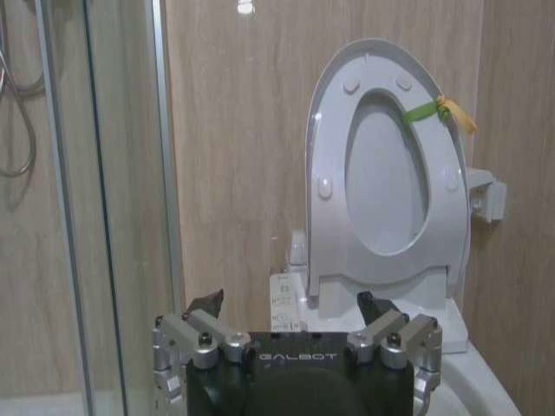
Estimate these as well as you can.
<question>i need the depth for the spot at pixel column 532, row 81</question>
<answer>77.2 cm.</answer>
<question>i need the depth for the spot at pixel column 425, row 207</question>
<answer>67.3 cm.</answer>
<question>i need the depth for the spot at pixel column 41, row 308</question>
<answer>92.5 cm.</answer>
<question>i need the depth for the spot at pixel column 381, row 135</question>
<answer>69.5 cm.</answer>
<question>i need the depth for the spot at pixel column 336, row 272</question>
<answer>65.5 cm.</answer>
